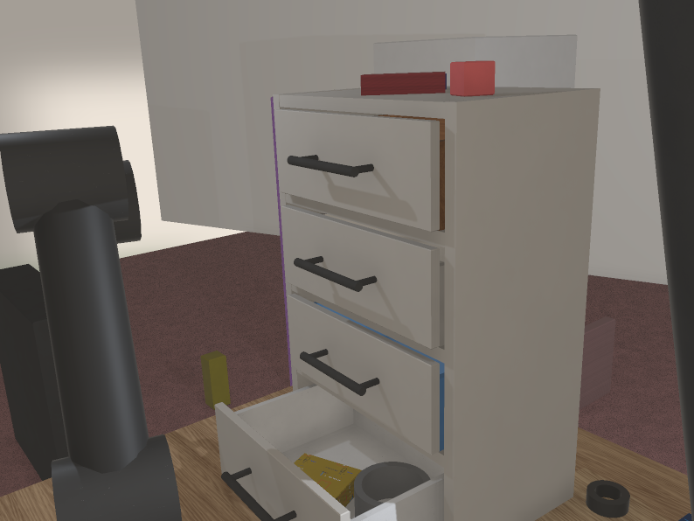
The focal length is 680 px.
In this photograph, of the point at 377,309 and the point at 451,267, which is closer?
the point at 451,267

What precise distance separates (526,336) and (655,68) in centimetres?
46.3

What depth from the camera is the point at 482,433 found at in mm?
755

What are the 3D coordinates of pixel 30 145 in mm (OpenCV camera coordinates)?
(-281, -102, 603)

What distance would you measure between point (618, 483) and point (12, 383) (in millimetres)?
2156

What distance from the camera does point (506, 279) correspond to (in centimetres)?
72.3

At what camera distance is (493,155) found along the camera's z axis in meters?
0.67

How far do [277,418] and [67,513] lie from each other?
42.4 centimetres

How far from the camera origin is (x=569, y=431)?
0.86m

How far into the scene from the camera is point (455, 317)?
2.263ft

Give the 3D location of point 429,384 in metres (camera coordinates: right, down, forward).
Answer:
(0.088, 0.132, 0.726)

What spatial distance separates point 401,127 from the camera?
2.232 feet

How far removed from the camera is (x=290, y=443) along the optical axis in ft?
3.27

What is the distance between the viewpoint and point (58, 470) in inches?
23.38

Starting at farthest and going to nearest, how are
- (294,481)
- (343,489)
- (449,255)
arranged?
(343,489), (294,481), (449,255)

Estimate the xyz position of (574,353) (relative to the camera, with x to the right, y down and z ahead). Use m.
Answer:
(0.277, 0.113, 0.828)

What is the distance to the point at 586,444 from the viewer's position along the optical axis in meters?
1.01

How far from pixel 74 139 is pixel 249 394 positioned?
7.802ft

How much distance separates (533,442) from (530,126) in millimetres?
379

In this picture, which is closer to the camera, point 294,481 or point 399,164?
point 399,164

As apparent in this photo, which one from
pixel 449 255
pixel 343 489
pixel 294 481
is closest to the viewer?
pixel 449 255

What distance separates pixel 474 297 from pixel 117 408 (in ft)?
1.18
